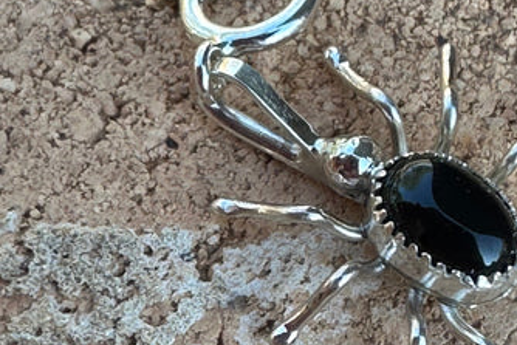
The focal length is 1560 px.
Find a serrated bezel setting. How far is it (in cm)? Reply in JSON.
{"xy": [424, 260], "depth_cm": 9.8}
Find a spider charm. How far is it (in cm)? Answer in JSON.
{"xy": [390, 186], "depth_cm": 10.0}
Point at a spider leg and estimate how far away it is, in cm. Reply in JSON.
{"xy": [290, 217], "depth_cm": 9.9}
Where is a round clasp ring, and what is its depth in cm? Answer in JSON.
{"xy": [260, 28], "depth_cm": 10.4}
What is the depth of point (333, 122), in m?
0.11
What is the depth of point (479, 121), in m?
0.11
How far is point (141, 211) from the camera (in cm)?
10.1
